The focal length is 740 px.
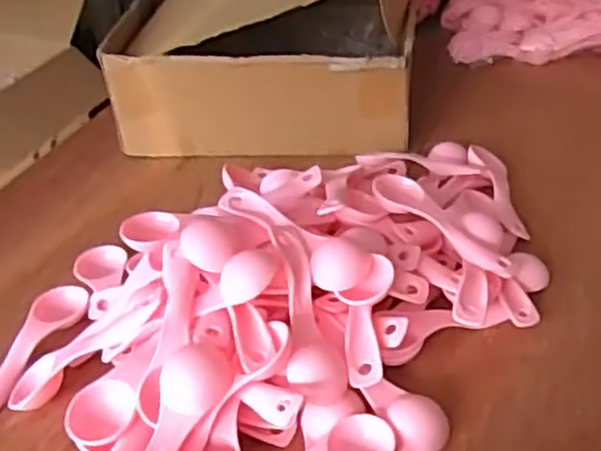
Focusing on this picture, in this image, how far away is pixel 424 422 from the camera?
0.415 meters

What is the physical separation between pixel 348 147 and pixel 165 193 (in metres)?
0.171

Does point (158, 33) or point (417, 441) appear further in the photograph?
point (158, 33)

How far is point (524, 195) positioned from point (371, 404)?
253mm

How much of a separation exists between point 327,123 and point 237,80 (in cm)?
8.9

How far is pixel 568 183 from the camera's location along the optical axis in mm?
599

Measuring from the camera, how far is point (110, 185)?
69.1cm

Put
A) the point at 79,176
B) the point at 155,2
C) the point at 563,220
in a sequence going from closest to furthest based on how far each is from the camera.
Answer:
the point at 563,220 < the point at 79,176 < the point at 155,2

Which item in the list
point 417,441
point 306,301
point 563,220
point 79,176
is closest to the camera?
point 417,441

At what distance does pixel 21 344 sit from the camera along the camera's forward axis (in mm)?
504

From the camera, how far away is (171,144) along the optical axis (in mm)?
705

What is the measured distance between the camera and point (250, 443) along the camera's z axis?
41.8cm

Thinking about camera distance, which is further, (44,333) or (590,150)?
(590,150)

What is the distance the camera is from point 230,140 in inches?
27.18

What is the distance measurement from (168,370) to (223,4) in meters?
0.416

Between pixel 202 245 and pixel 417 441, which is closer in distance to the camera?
pixel 417 441

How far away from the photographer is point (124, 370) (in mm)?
439

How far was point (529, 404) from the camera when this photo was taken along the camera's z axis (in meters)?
0.427

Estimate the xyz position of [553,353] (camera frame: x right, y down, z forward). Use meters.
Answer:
(0.158, 0.080, 0.455)

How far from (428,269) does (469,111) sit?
0.285m

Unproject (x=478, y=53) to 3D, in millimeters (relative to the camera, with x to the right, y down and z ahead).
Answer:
(200, -194, 819)

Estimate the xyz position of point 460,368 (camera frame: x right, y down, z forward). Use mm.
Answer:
(99, 88, 455)

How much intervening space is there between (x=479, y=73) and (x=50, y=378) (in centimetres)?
55.2
